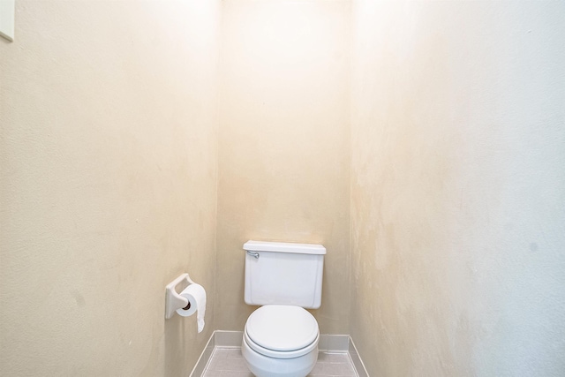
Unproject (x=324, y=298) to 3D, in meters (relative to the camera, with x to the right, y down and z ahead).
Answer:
(0.30, 0.78, 1.78)

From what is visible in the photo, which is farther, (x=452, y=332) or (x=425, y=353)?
(x=425, y=353)

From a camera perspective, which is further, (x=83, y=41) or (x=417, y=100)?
(x=417, y=100)

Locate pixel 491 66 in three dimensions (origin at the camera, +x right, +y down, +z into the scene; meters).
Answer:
(0.49, -0.28, 0.59)

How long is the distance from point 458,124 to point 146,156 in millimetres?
1002

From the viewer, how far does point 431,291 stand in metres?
0.80

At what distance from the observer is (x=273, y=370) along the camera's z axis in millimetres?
1130

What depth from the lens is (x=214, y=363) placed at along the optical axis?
1.62 meters

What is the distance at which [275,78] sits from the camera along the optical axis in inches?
71.2

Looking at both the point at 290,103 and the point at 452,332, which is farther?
the point at 290,103

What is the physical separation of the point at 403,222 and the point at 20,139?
1.14 m

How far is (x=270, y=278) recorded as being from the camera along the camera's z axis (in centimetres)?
162

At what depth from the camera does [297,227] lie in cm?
177

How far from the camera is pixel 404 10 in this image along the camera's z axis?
3.45 ft

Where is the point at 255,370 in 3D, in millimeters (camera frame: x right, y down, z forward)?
(-125, 846, 1175)

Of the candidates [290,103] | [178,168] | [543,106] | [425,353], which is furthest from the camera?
[290,103]

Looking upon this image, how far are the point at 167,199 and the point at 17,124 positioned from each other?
0.60 metres

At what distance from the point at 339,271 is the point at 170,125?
1.41m

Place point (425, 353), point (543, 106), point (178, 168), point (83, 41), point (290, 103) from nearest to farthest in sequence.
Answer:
point (543, 106)
point (83, 41)
point (425, 353)
point (178, 168)
point (290, 103)

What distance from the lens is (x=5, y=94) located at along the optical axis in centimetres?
46

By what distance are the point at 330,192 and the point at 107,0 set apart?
1.47 metres

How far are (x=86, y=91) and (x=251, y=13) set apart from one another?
1.58 meters

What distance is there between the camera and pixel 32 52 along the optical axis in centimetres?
51
